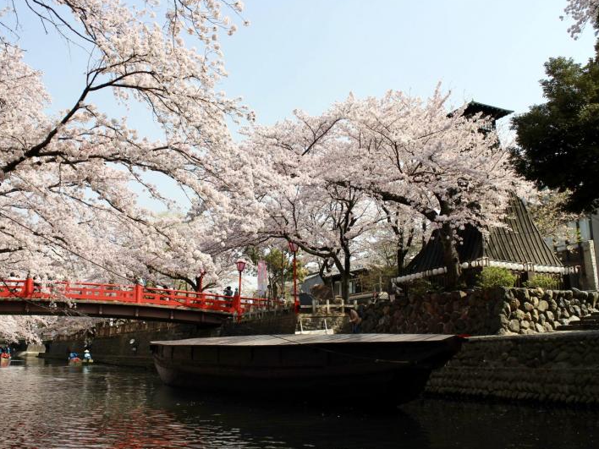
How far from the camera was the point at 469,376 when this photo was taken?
56.5 feet

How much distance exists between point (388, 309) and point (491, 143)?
362 inches

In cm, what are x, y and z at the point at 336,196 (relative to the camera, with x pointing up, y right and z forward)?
(131, 172, 2558)

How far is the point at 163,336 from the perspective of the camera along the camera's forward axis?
1717 inches

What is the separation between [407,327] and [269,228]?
855 centimetres

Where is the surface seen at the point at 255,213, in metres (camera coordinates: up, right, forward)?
(0.24, -0.95, 11.98)

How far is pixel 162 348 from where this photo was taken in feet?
74.0

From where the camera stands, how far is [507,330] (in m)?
18.2

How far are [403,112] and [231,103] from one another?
18.6 metres

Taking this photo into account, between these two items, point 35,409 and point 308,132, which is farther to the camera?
point 308,132

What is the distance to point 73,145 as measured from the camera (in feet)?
30.0

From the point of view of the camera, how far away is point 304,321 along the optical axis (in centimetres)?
2733

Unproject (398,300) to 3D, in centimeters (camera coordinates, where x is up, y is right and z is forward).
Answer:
(-320, 415, 2307)

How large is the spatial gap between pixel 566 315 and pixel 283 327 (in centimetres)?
1398

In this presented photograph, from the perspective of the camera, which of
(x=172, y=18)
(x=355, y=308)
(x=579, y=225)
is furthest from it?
(x=579, y=225)

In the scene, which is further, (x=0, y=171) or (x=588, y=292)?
(x=588, y=292)

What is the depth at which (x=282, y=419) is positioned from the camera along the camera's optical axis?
44.8 ft

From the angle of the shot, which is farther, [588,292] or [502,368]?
[588,292]

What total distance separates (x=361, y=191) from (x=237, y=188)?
14.4m

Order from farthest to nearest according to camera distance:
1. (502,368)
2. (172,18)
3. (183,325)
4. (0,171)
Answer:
(183,325) > (502,368) > (0,171) > (172,18)

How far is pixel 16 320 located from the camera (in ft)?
149

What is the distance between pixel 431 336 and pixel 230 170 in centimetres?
768

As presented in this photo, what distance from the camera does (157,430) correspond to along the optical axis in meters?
12.7
